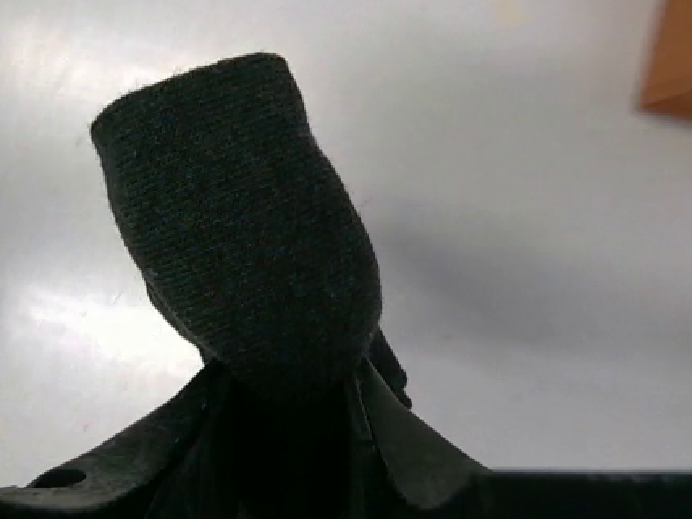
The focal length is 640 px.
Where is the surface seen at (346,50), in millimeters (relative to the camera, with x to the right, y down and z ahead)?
(0, -84, 260)

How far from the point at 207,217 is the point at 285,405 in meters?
0.038

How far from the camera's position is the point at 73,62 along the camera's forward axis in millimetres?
261

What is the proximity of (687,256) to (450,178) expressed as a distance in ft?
0.338

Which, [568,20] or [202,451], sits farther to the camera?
[568,20]

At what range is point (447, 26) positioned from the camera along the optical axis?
0.258 meters

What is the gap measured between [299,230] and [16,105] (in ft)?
0.674

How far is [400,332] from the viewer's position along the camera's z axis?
0.272 meters

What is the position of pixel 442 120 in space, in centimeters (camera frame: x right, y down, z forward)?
(3.9, -5.6, 26.2)

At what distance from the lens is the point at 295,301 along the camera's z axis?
4.53 inches

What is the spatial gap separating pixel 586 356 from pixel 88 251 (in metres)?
0.217

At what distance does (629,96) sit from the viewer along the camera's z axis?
0.260 metres

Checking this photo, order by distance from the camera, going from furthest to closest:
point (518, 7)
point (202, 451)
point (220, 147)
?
point (518, 7) > point (220, 147) > point (202, 451)

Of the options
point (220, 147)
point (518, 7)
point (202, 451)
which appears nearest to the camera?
point (202, 451)

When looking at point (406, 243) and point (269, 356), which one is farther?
point (406, 243)

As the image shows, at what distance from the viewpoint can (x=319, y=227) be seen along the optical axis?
0.388 feet

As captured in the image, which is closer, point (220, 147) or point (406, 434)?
point (406, 434)

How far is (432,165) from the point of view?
0.867 ft

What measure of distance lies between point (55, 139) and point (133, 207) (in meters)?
0.182

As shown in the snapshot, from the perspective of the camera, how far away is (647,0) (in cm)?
25.6

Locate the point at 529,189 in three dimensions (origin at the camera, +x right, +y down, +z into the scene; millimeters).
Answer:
(75, -28, 265)

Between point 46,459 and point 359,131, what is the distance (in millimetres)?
203

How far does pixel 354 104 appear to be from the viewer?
10.31 inches
